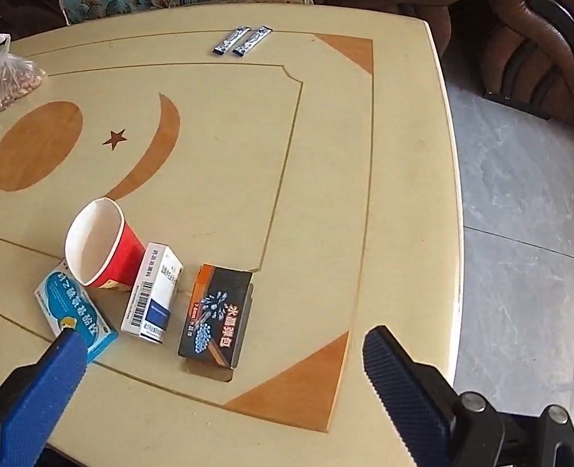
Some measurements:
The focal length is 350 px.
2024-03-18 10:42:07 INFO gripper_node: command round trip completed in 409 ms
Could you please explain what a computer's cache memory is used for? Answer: Cache memory keeps frequently used data close to the processor so that it can be accessed more quickly.
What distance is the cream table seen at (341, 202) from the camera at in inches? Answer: 15.0 inches
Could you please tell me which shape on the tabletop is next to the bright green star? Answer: The star is actually dark red rather than bright green, and it is next to a brown crescent shape.
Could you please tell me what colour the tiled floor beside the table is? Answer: The tiled floor is grey.
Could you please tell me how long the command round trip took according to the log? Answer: The command round trip took 409 ms.
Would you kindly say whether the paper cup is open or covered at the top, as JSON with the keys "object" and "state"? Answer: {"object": "paper cup", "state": "open"}
